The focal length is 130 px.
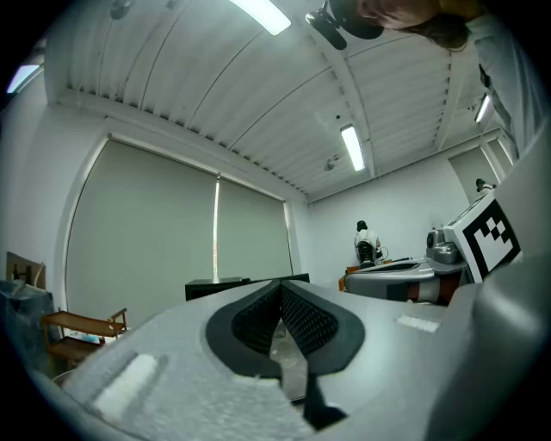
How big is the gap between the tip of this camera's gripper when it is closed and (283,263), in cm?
274.3

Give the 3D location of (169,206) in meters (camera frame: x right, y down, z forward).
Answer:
(-1.327, -0.151, 1.325)

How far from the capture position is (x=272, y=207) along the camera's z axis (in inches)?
116.54

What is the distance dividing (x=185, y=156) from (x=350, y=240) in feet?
12.698

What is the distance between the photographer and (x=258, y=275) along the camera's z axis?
2.108m

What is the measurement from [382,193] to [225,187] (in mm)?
3617

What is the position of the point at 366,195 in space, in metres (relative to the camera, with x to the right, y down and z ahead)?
(2.352, -0.599, 3.022)

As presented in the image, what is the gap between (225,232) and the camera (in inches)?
73.88

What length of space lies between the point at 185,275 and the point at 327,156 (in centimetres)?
302.9

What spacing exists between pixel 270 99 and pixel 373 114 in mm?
1561

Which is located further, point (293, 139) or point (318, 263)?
point (318, 263)

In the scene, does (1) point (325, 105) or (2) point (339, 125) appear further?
(2) point (339, 125)

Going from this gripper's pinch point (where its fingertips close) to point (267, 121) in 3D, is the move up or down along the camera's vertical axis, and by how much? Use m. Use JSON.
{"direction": "up", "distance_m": 1.428}

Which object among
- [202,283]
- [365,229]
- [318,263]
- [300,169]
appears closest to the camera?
[202,283]

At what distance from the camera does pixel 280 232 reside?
292.2 centimetres

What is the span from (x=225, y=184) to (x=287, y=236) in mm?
1798

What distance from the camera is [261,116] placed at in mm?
1506

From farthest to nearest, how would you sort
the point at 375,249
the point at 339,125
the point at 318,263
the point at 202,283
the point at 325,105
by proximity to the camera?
the point at 318,263 → the point at 375,249 → the point at 339,125 → the point at 325,105 → the point at 202,283

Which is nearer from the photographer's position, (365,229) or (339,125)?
(339,125)

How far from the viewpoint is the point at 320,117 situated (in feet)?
5.126

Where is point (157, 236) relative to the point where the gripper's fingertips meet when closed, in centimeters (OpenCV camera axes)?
(-134.9, 14.6, 103.1)

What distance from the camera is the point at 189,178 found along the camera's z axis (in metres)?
1.624

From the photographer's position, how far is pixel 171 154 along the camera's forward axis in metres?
1.408

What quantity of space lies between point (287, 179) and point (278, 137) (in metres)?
1.235

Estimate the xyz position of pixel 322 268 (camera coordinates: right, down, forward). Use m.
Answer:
(1.265, 1.397, 3.405)

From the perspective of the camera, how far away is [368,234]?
86.09 inches

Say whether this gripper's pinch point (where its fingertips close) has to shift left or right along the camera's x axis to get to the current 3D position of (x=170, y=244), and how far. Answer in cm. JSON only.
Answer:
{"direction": "left", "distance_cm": 123.5}
